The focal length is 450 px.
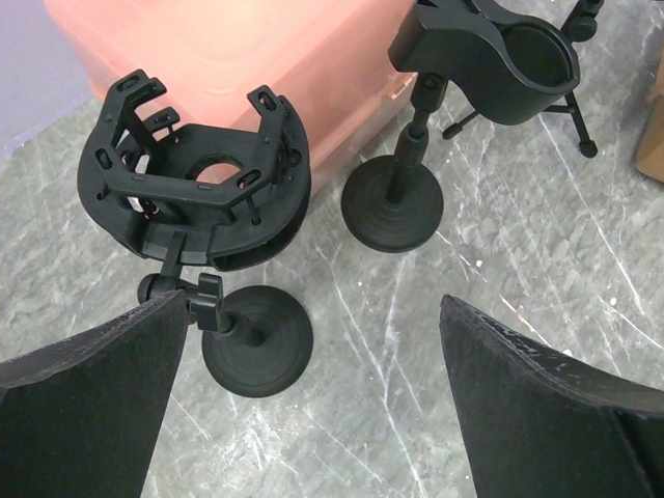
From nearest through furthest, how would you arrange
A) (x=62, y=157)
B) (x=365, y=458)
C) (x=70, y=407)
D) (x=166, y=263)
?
(x=70, y=407)
(x=166, y=263)
(x=365, y=458)
(x=62, y=157)

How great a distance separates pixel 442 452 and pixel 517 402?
0.380m

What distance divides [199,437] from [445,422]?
0.780 feet

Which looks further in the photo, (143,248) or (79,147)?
(79,147)

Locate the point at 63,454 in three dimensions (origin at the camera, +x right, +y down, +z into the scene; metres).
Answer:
(-0.049, 0.038, 0.081)

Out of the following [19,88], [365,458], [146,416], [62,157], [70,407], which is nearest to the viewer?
[70,407]

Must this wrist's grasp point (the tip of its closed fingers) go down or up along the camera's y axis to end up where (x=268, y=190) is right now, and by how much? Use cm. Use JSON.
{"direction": "up", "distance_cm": 4.4}

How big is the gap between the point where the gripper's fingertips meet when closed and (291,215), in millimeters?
60

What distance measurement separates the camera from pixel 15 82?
463 millimetres

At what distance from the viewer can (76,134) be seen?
0.520 m

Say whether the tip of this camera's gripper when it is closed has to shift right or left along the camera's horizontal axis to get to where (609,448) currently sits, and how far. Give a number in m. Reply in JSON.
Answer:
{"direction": "right", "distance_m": 0.043}

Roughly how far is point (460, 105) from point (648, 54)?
25.0 centimetres

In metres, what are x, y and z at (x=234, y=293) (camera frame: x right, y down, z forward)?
(-0.099, 0.045, 0.457)

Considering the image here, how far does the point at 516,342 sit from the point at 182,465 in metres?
0.413

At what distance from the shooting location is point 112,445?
98 mm

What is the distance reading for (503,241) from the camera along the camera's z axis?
48.1 cm

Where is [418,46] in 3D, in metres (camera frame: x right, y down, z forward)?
(0.046, -0.108, 0.239)

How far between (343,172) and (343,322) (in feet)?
0.547

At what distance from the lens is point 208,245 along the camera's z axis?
0.200 metres

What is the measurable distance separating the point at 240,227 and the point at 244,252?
1.7cm

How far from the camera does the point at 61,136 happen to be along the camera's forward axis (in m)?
0.520

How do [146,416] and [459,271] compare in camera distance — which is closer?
[146,416]

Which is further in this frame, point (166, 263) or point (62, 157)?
point (62, 157)

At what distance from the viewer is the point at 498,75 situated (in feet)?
0.777

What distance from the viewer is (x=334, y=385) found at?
0.441m

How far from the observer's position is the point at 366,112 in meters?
0.399

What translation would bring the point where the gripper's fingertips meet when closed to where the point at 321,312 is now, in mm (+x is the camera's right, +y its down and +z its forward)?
(-5, 47, 312)
